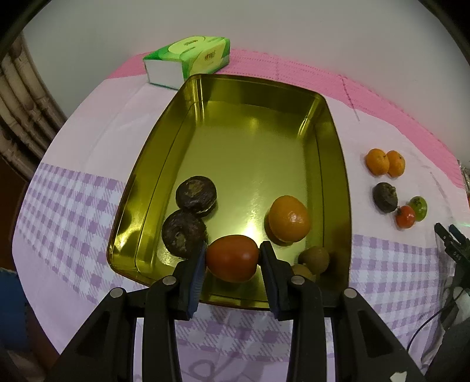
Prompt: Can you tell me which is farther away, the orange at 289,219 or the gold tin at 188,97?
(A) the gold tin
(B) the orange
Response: (A) the gold tin

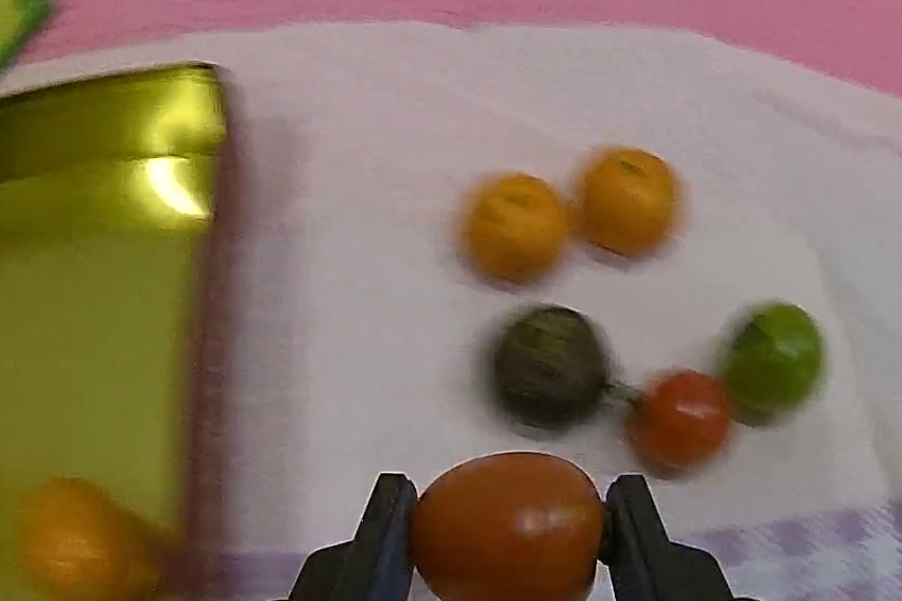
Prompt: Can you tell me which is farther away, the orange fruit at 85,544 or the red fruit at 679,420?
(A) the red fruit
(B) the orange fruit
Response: (A) the red fruit

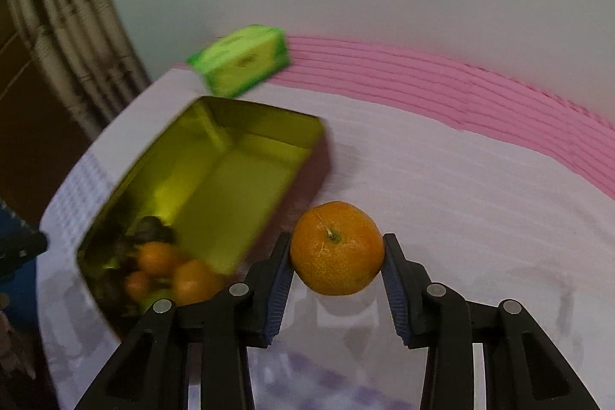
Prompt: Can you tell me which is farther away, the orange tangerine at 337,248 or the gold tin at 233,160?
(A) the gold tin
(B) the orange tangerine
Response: (A) the gold tin

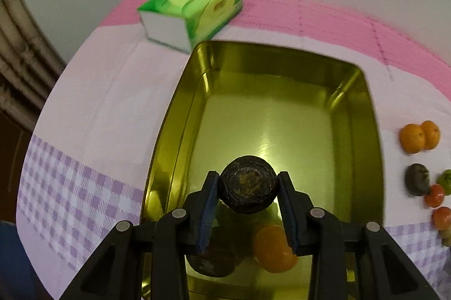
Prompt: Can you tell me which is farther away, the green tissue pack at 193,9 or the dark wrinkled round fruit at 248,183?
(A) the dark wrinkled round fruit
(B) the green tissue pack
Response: (B) the green tissue pack

